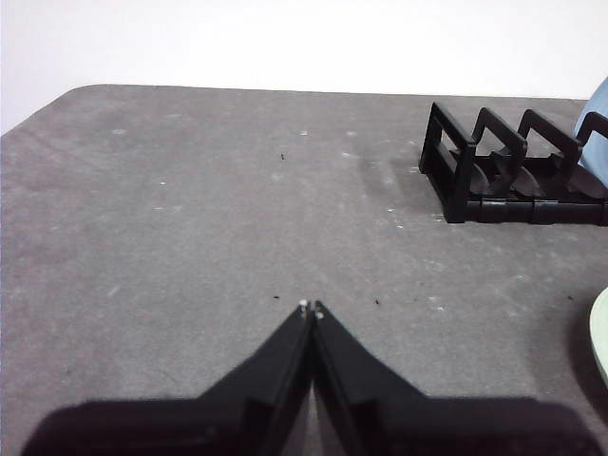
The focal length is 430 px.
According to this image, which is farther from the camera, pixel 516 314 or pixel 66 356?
pixel 516 314

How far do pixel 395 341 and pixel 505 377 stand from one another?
6.7 centimetres

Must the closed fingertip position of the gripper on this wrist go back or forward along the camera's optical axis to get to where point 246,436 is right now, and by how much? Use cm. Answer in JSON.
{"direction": "back", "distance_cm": 7.9}

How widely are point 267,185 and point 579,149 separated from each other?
0.289 meters

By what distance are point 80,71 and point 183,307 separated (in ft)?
1.949

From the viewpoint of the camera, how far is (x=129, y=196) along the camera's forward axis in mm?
418

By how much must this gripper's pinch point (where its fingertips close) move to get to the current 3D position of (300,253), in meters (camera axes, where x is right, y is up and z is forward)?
(-0.008, 0.007, 0.221)

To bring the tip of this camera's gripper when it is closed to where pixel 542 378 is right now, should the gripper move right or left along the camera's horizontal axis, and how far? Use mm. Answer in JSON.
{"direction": "right", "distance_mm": 139}

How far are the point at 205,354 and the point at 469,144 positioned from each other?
10.69 inches

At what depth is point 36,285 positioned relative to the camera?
308mm

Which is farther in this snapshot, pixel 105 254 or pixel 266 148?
pixel 266 148

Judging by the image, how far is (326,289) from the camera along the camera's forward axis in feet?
1.046

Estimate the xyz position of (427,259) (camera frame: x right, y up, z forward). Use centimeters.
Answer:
(9.6, -2.5, 35.3)

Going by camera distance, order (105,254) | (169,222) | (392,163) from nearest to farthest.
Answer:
(105,254) < (169,222) < (392,163)

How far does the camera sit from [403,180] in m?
0.472

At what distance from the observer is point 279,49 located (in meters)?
0.710

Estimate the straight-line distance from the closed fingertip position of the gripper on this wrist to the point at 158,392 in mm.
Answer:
152

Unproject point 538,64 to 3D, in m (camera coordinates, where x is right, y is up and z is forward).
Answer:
(0.391, 0.284, 0.747)

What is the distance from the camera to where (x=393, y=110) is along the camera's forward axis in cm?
67.1

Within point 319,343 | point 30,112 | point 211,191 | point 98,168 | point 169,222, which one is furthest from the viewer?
point 30,112

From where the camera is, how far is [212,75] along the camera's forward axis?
2.379 ft

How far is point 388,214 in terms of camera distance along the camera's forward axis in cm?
41.2

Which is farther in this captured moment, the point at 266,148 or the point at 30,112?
the point at 30,112

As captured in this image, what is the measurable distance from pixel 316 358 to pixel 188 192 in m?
0.350

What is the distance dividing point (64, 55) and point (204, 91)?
228mm

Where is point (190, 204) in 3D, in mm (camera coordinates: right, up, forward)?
(-114, 23, 410)

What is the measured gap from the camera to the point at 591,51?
73.7cm
